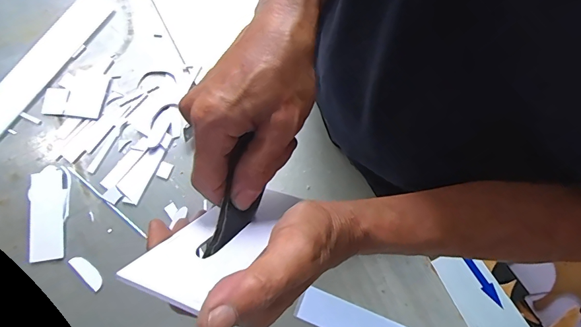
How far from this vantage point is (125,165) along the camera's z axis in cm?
47.6

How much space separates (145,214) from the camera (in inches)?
18.24

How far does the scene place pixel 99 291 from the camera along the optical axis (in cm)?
43.8

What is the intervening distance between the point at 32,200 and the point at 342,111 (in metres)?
0.402

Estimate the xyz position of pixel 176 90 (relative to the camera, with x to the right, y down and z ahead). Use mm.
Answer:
(-155, -99, 503)

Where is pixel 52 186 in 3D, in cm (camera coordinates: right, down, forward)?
(-29.9, 2.9, 46.5)

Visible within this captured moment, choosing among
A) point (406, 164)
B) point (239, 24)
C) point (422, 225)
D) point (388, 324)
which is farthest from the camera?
point (239, 24)

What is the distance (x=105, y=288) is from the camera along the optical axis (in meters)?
0.439

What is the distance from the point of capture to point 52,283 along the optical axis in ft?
1.440

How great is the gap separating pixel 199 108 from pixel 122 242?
0.322 meters

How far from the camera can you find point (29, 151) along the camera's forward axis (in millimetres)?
476

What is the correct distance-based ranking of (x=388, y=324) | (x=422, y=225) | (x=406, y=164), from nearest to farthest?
1. (x=422, y=225)
2. (x=406, y=164)
3. (x=388, y=324)

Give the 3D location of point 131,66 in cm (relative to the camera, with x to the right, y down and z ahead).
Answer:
(-22.2, -13.4, 51.4)

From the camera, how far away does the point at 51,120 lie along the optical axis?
1.601ft

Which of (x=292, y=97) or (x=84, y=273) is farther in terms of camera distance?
(x=84, y=273)

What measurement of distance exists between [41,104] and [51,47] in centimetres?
8.4

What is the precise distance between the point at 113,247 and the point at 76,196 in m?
0.081

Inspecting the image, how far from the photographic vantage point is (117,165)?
0.476 m

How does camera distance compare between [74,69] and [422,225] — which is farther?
[74,69]

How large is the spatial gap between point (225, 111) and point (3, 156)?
0.427 m

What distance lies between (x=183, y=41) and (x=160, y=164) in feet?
0.589

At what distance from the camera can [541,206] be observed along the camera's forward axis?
261 mm

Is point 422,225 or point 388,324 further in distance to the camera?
point 388,324
